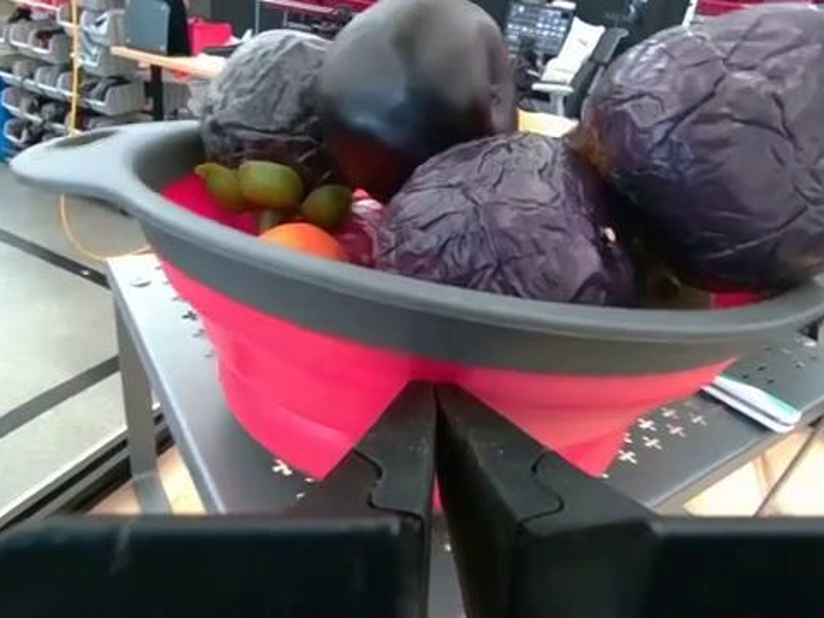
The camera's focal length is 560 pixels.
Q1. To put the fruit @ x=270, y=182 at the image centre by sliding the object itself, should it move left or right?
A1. Right.

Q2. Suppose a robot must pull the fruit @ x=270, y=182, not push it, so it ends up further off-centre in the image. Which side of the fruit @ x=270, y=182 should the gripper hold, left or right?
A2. Left.

